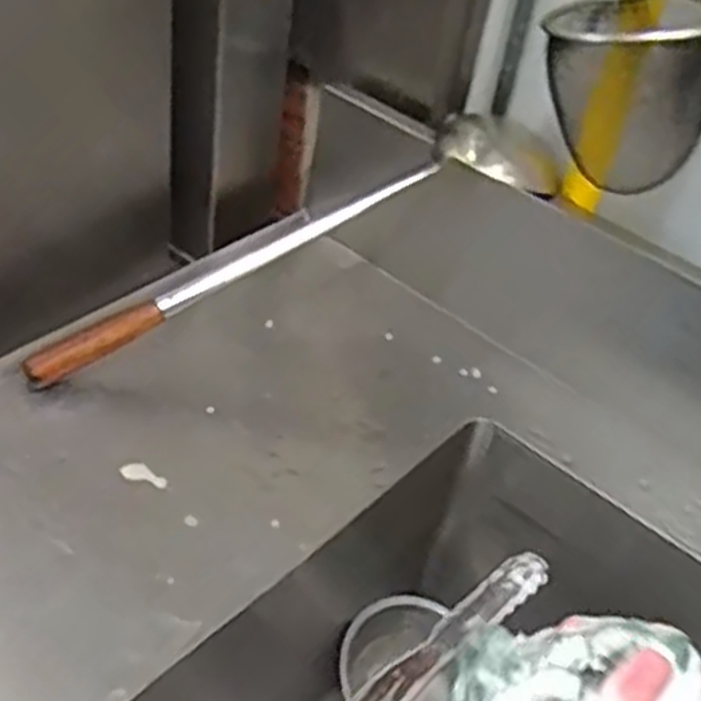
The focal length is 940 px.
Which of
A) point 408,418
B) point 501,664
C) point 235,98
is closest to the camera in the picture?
point 501,664

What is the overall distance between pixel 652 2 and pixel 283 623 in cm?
54.9

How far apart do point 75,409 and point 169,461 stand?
0.097 metres

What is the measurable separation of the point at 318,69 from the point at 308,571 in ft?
1.838

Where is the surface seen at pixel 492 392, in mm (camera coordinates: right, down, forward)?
(137, 40, 920)

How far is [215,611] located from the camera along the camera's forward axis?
0.678m

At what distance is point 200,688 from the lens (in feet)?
2.197

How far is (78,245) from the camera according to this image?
37.62 inches

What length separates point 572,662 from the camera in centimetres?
30.8

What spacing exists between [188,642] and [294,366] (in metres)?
0.314

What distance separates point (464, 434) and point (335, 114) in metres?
0.360

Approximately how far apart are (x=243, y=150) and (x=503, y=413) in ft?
1.299

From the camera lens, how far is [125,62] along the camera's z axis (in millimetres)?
860

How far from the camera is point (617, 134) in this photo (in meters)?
0.797

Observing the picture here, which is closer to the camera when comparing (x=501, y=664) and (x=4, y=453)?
(x=501, y=664)

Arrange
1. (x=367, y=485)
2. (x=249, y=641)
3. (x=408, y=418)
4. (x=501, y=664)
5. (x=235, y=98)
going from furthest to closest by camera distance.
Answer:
1. (x=235, y=98)
2. (x=408, y=418)
3. (x=367, y=485)
4. (x=249, y=641)
5. (x=501, y=664)

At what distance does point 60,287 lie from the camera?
38.03 inches

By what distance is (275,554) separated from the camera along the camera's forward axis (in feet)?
2.378

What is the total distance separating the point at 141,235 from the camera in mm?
993

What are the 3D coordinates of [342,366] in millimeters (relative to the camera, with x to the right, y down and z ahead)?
(-8, 15, 911)

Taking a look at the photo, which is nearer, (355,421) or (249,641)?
(249,641)

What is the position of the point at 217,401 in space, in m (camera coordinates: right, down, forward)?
(-0.120, 0.046, 0.845)

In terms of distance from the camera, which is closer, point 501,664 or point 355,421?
point 501,664
